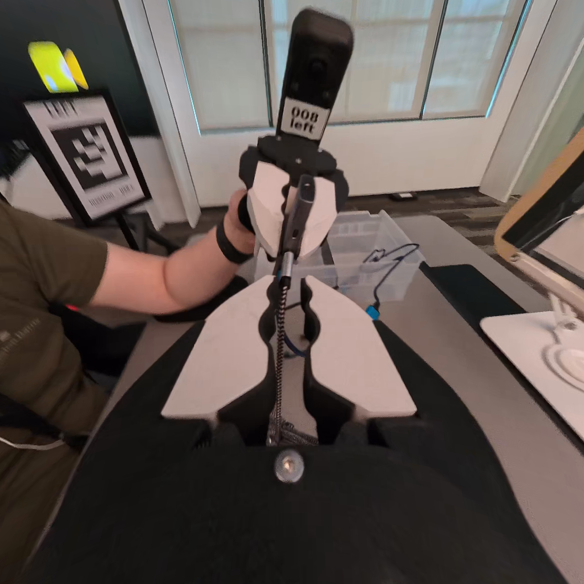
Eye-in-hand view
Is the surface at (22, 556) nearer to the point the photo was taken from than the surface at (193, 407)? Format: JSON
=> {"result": false}
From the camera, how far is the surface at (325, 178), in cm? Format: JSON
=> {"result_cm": 21.3}
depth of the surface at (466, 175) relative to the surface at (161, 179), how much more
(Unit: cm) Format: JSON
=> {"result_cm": 49.2}
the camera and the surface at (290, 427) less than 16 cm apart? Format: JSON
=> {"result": false}
